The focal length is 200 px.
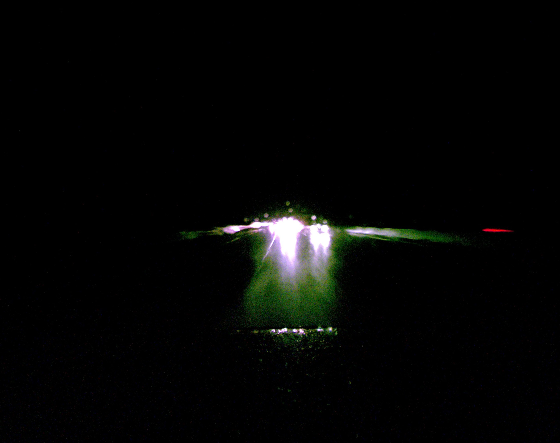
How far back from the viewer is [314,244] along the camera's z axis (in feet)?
47.6

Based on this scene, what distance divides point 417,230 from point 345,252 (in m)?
6.37

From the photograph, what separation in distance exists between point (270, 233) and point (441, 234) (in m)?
22.2

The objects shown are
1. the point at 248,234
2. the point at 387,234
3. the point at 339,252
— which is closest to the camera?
the point at 339,252

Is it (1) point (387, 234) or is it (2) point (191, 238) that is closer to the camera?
(1) point (387, 234)

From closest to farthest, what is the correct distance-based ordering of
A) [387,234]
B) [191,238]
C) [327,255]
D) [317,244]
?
[327,255], [317,244], [387,234], [191,238]

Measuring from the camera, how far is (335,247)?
1251 cm

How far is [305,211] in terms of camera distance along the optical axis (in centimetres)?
387

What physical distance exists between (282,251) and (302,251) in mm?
1272

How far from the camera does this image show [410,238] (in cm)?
1291

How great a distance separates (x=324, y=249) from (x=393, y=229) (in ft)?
21.3

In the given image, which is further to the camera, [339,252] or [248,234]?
[248,234]

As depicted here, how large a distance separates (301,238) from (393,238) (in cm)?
810

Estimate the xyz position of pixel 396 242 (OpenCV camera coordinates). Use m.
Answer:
(8.17, 1.47, 14.23)

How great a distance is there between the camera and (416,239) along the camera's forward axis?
40.7ft

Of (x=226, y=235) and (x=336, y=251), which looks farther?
(x=226, y=235)

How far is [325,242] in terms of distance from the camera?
625 inches

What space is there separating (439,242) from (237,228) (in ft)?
100

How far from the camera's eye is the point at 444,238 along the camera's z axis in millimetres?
10231

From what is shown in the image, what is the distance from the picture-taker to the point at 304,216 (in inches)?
148

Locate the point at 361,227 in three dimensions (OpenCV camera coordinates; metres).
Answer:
(8.59, 0.62, 21.42)

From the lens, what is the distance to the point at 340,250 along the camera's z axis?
37.8ft

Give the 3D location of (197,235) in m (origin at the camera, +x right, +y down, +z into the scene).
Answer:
(-7.89, 1.31, 19.22)
